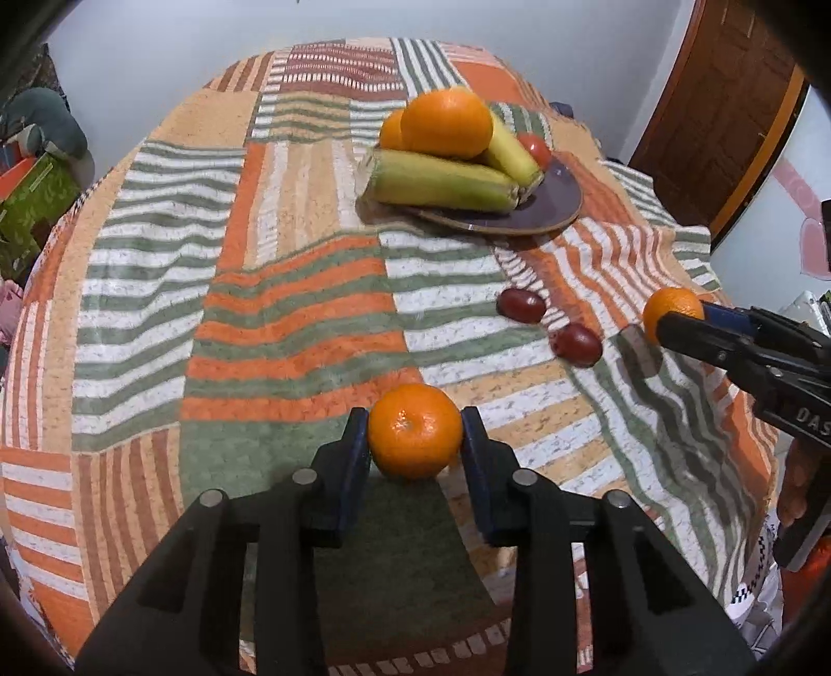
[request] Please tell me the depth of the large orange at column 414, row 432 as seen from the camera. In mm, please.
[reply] ~101 millimetres
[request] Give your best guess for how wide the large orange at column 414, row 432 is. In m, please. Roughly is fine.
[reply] ~0.03 metres
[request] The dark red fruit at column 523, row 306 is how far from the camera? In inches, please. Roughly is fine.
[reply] ~7 inches
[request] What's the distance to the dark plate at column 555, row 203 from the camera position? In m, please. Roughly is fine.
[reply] ~0.24 metres
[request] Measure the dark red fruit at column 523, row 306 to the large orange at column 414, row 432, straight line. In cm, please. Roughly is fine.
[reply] ~10 centimetres
